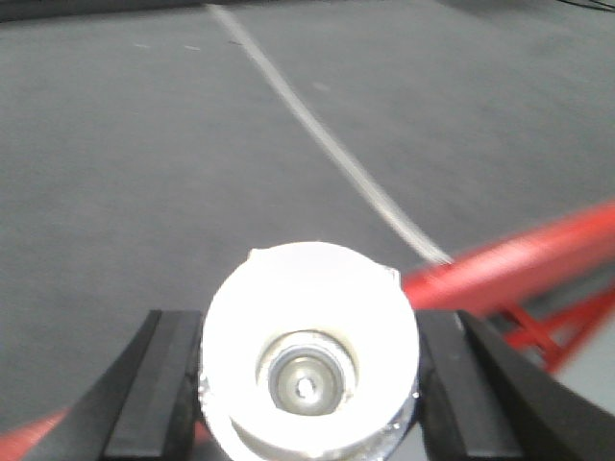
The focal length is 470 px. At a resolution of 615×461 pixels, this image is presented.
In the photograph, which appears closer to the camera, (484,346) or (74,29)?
(484,346)

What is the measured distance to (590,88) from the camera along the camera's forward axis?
0.857 meters

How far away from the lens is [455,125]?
29.75 inches

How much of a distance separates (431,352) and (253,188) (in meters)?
0.536

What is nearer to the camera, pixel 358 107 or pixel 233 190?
pixel 233 190

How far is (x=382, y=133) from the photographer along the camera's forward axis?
2.496ft

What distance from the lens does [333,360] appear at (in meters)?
0.111

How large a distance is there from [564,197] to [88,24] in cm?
103.4

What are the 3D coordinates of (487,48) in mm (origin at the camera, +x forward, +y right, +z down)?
(1088, 410, -379)

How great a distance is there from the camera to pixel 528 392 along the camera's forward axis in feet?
0.260

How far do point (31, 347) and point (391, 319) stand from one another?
42.0 centimetres

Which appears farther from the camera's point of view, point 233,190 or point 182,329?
point 233,190

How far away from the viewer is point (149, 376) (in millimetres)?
89

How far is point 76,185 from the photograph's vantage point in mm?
608

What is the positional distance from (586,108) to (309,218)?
0.560m

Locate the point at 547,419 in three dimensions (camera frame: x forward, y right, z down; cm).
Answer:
(7.1, 3.6, 3.0)

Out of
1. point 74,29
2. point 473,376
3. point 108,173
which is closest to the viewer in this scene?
point 473,376

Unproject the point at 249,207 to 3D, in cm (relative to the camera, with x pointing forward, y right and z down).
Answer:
(59.0, -7.2, -0.9)

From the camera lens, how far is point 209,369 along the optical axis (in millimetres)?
98

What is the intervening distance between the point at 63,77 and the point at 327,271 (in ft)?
2.955

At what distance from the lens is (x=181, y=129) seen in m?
0.736

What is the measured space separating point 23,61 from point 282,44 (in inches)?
20.04

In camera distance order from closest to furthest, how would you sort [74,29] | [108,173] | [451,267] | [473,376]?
[473,376] < [451,267] < [108,173] < [74,29]
